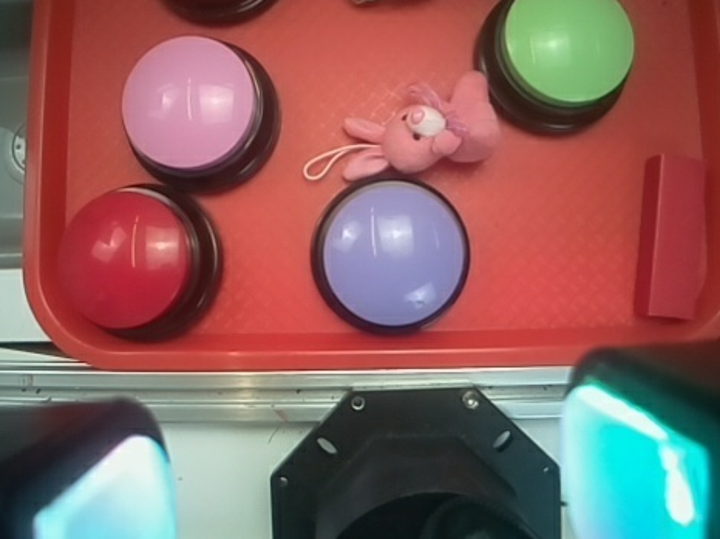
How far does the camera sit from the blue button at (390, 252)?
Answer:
About 25.7 cm.
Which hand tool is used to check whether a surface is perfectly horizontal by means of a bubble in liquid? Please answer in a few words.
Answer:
A spirit level
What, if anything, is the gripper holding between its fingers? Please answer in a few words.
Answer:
Nothing at all
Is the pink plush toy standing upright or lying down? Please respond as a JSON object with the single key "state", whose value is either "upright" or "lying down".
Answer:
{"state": "lying down"}
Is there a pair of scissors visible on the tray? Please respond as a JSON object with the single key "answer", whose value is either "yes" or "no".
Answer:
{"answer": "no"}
